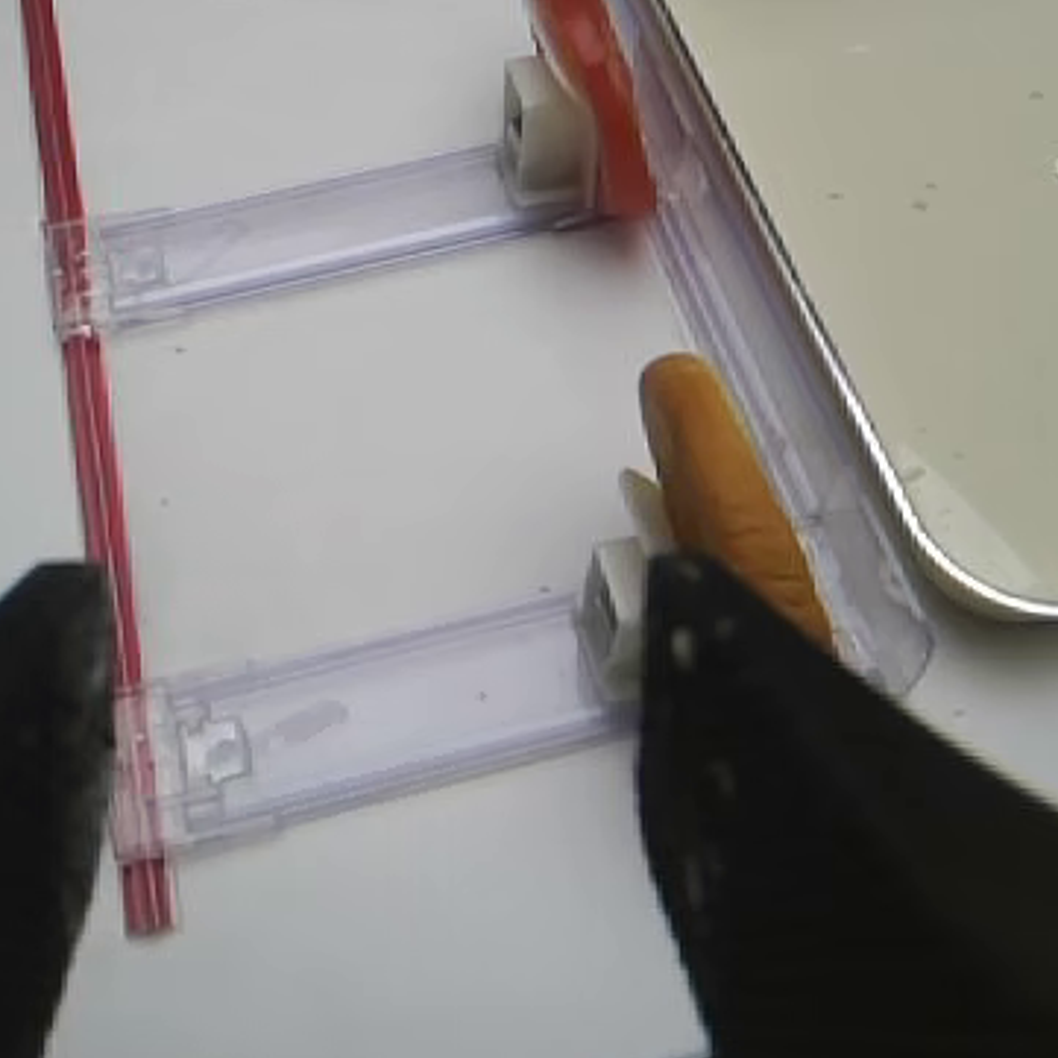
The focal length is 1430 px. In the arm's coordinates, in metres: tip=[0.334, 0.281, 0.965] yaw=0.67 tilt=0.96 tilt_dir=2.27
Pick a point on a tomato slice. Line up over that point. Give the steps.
Tomato slice: pixel (581, 30)
Where the gripper would land: (409, 1031)
Offset right in the image: about 0.051 m
Offset up in the image: about 0.220 m
Image right, in the arm's axes = (cos(yaw), sin(yaw)) = (cos(0.67), sin(0.67)) = (0.784, 0.621)
Image up, in the arm's axes = (-sin(yaw), cos(yaw)) = (-0.621, 0.784)
Move = offset right * image right + offset up * image up = 0.051 * (0.784, 0.621) + 0.220 * (-0.621, 0.784) = (-0.097, 0.204) m
Goal = tip + move = (0.334, 0.281) + (-0.097, 0.204) = (0.237, 0.485) m
Distance to move = sqrt((-0.097)^2 + 0.204^2) = 0.226 m
Already lined up (within 0.02 m)? 0.226 >= 0.02, so no
